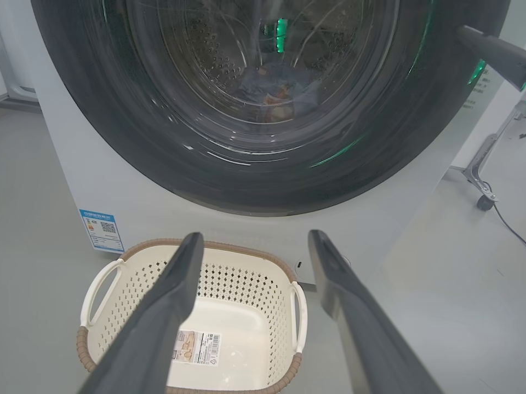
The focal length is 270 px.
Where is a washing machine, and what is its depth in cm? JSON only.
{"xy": [211, 130], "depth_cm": 37.8}
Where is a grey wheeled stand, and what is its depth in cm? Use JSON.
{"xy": [472, 171], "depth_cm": 103.1}
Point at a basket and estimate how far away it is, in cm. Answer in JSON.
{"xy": [240, 331], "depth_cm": 49.0}
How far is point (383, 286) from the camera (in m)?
0.626
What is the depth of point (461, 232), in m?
0.842
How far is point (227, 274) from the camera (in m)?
0.489
